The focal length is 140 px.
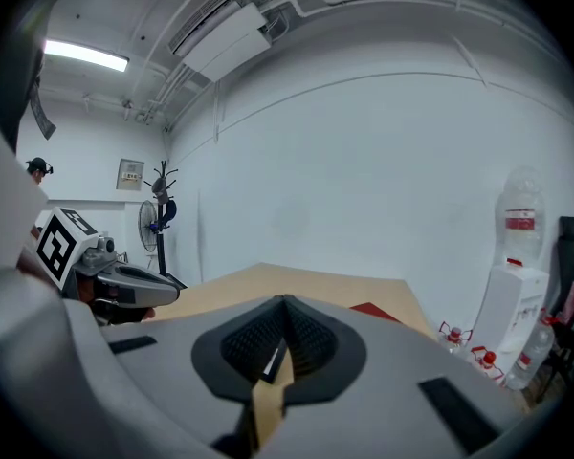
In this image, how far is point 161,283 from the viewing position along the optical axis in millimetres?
133

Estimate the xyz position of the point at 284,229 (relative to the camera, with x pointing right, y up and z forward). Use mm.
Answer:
(-17, -4, 1036)

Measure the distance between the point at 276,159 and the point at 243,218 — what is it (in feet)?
1.878

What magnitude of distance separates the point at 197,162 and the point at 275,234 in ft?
5.070

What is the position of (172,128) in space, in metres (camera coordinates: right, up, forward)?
(-2.349, 2.073, 2.101)

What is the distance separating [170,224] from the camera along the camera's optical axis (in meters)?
2.131

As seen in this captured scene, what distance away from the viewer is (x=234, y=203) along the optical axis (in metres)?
1.272

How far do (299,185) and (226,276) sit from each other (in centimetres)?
76.4

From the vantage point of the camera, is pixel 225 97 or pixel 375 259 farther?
pixel 225 97

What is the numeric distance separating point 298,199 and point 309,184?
129mm

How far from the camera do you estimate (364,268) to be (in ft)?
2.575

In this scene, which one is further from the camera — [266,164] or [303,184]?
[266,164]

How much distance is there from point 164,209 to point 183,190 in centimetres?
69.2

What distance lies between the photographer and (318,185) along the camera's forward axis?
0.899 meters

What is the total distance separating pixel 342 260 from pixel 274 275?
43.2 centimetres

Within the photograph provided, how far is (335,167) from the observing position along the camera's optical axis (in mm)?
839

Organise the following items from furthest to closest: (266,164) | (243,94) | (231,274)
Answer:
(243,94)
(266,164)
(231,274)

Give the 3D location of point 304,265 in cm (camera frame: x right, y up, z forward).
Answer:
(12.1, -24.6, 97.2)

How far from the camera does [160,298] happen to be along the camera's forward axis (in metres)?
0.124

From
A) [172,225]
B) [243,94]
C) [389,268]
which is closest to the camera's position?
[389,268]

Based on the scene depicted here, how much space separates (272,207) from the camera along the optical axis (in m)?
1.076

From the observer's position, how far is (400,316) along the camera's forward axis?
38.3 centimetres

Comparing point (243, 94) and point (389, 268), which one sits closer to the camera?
point (389, 268)
